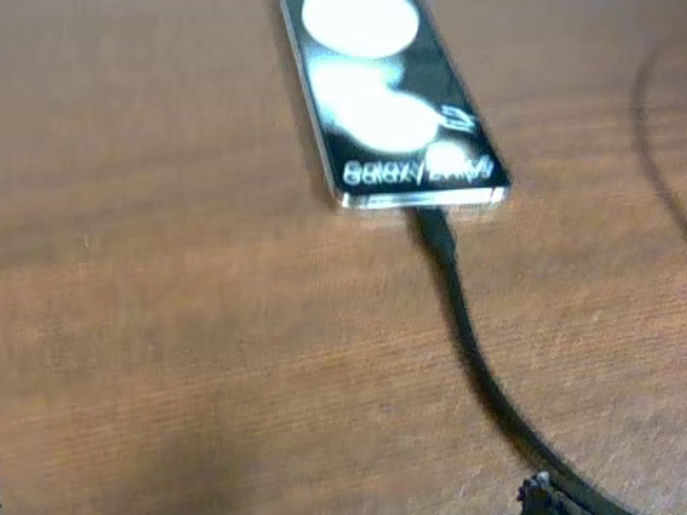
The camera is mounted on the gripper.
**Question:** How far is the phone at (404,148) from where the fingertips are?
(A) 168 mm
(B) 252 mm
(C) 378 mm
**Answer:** A

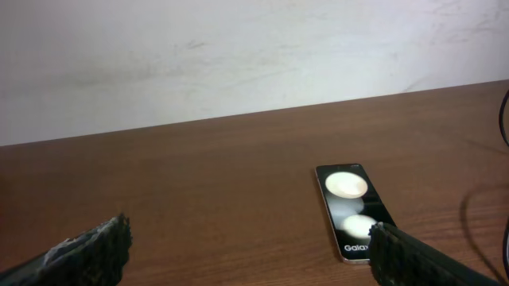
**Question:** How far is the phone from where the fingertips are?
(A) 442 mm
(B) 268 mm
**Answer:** B

